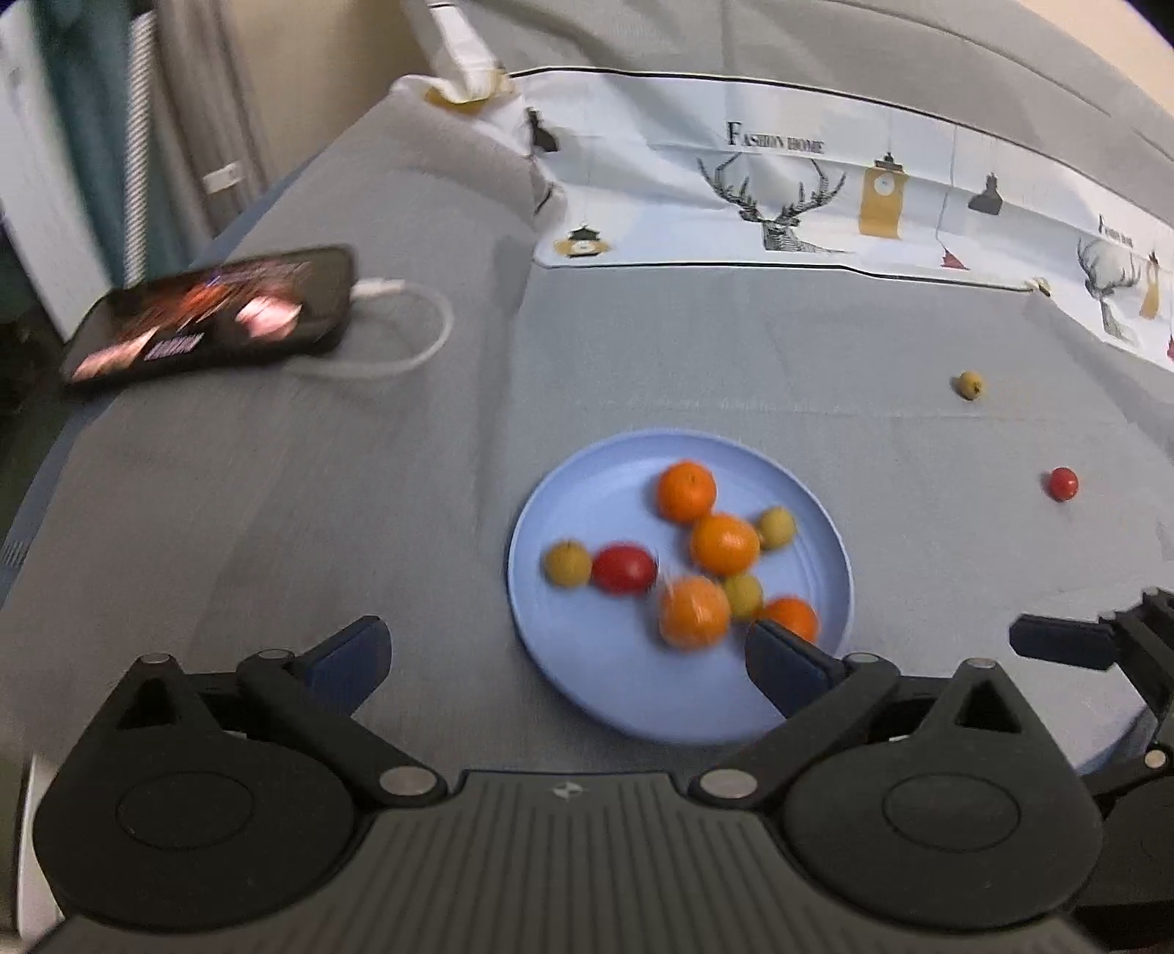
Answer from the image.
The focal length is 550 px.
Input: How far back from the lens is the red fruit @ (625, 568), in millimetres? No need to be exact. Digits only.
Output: 294
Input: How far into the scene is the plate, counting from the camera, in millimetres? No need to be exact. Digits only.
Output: 285
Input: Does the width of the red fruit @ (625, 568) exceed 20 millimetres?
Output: yes
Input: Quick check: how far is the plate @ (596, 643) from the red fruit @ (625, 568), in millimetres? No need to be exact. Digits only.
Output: 44
